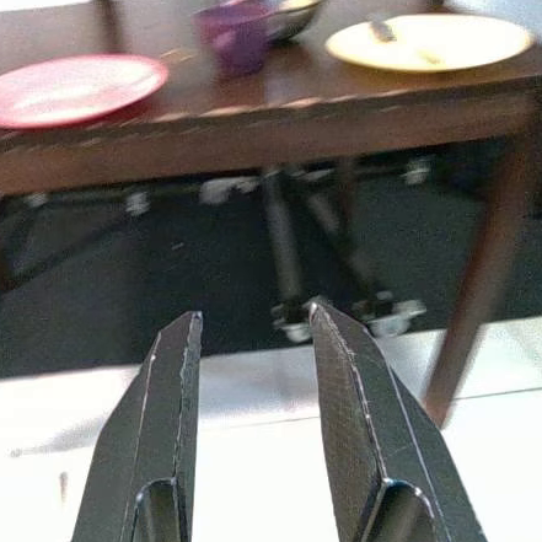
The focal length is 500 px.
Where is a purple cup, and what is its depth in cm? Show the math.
Location: (241, 46)
Endpoints: (207, 45), (266, 32)
Size in pixels = √((266 - 207)² + (45 - 32)²) = 60 px
True size ≈ 6.8 cm
Distance from the camera = focal length × true size / size in pixels = 500 × 6.8 / 60 = 56.7 cm
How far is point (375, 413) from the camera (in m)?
0.075
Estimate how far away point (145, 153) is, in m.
0.517
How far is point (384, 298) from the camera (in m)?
1.071
